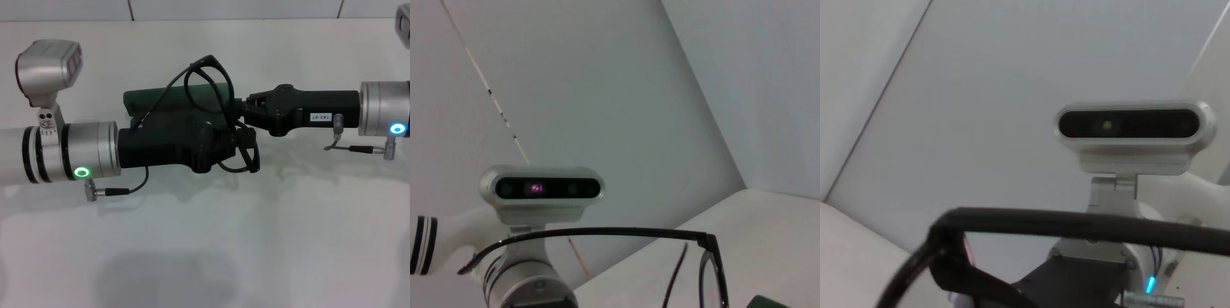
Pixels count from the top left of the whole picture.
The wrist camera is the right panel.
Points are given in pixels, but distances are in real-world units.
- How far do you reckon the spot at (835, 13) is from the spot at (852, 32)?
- A straight line from the spot at (835, 13) to the spot at (852, 32) would be 2.0 inches long.
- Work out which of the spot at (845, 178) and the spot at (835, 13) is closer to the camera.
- When the spot at (845, 178) and the spot at (835, 13) are compared by distance to the camera, the closer is the spot at (835, 13).
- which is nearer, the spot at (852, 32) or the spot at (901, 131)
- Out of the spot at (852, 32) and the spot at (901, 131), closest to the camera is the spot at (852, 32).
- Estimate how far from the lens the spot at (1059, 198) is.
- The camera is separated from the spot at (1059, 198) by 29.8 inches.
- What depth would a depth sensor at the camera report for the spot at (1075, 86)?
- The estimated depth of the spot at (1075, 86) from the camera is 30.0 inches.
